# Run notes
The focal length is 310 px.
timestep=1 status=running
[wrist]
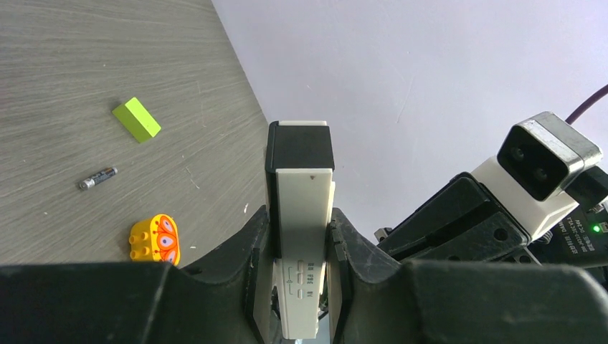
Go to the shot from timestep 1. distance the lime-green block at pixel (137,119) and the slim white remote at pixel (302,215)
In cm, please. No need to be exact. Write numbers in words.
Thirty-four centimetres

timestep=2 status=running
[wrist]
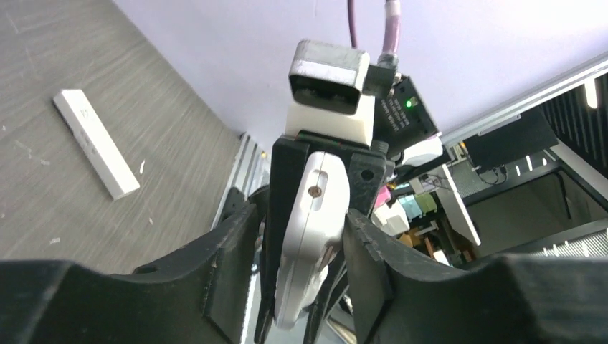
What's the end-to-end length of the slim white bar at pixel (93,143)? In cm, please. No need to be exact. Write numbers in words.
Sixteen centimetres

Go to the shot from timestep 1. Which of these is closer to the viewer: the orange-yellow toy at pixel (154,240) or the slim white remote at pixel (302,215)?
The slim white remote

